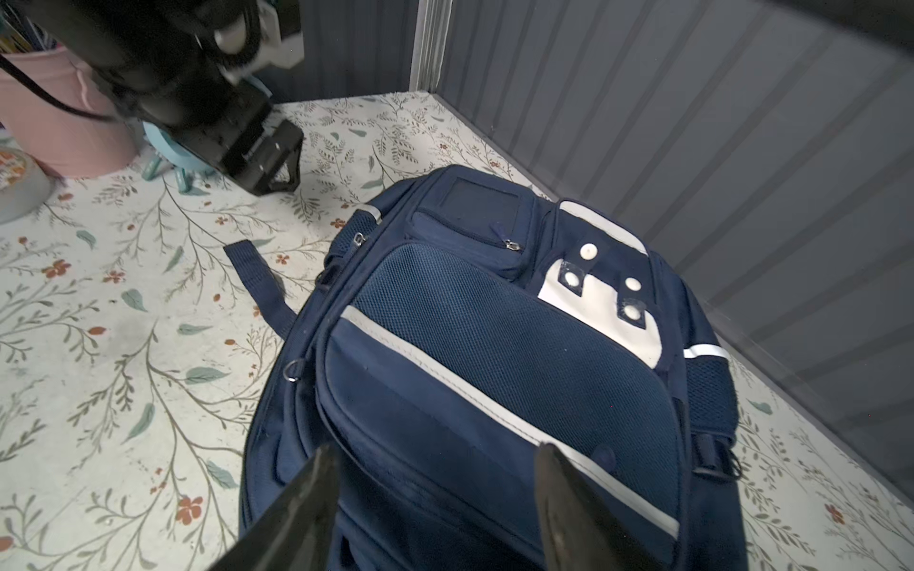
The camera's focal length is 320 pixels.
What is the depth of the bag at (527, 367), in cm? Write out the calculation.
Real size: about 37.1 cm
Opposite edges: (273, 368), (727, 367)
Size in the image = sqrt((727 - 273)^2 + (368 - 367)^2) = 454 px
Depth = focal length * real size / size in the image = 320 * 37.1 / 454 = 26.1 cm
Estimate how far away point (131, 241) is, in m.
0.320
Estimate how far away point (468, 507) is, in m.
0.181
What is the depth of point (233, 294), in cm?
30.9
